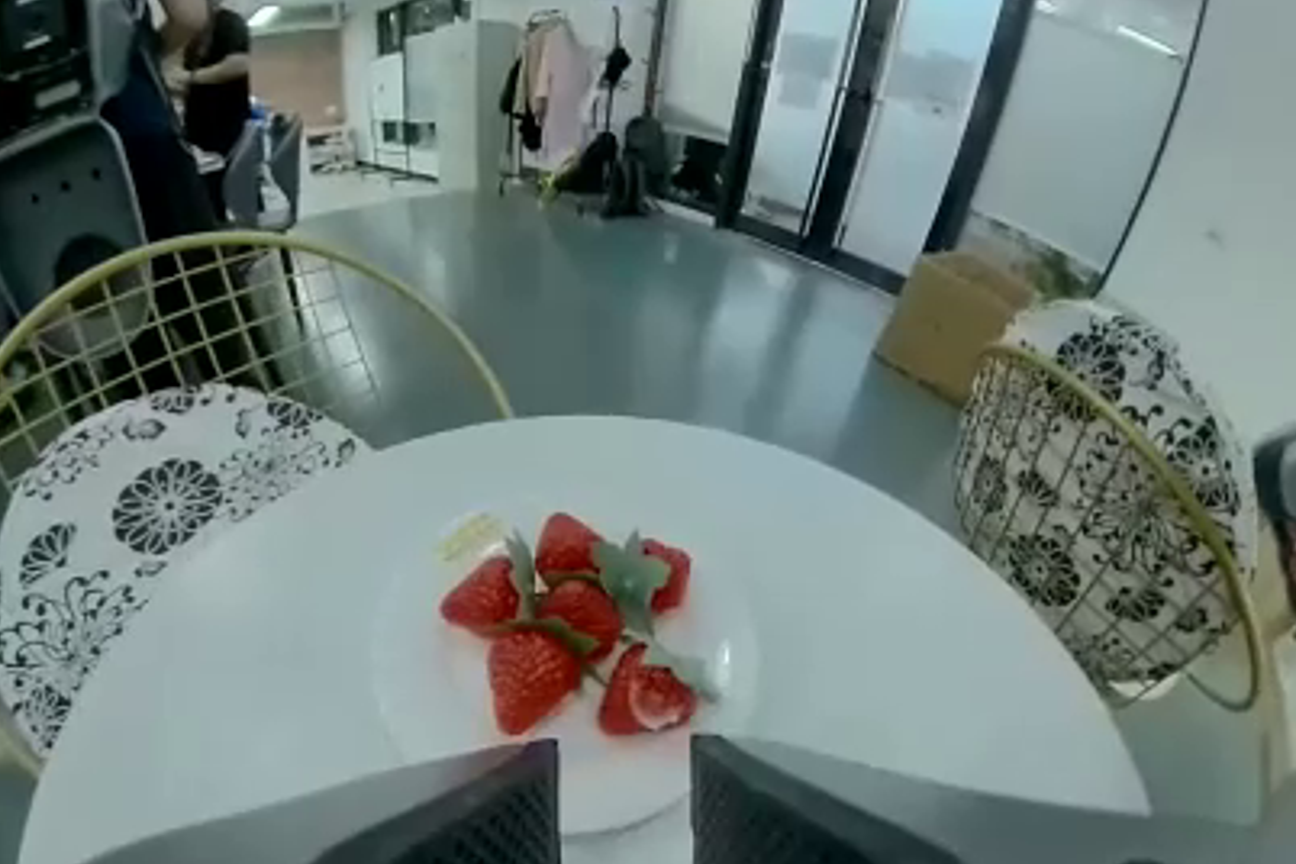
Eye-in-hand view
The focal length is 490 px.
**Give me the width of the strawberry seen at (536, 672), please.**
3.0 centimetres

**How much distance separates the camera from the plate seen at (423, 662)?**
17.5 centimetres

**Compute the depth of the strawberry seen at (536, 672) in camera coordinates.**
15.6 centimetres

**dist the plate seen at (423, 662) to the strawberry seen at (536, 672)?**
5.1 centimetres

